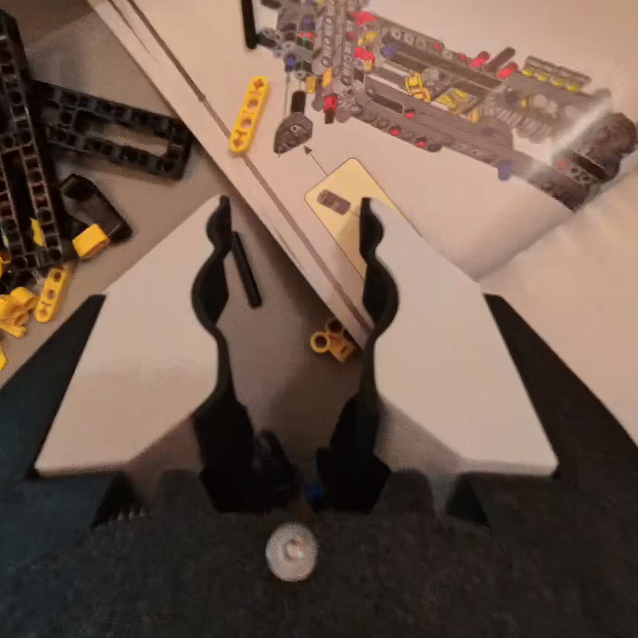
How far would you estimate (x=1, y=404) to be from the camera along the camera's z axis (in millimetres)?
72

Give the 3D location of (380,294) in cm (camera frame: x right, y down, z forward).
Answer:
(1.4, -0.6, 10.3)

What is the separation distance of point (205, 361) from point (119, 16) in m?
0.182

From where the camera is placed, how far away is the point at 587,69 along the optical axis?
0.450 ft

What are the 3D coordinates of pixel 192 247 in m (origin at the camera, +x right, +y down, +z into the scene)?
(-0.031, -0.018, 0.105)

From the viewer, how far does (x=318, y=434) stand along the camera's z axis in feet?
0.587

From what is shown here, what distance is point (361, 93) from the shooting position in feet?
0.500

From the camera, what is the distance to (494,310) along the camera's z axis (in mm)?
91

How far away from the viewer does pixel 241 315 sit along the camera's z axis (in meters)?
0.179

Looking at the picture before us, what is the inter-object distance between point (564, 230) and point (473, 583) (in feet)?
0.457

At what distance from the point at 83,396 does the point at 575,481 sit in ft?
0.243

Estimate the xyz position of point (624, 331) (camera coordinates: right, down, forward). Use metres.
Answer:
(0.104, 0.003, 0.158)

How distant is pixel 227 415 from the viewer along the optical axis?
80 millimetres

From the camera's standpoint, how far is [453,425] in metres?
0.072

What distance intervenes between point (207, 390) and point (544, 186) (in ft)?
0.422

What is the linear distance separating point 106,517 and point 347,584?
3.2 cm

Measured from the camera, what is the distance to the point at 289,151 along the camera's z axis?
16.0 centimetres

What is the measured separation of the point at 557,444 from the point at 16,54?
214 millimetres
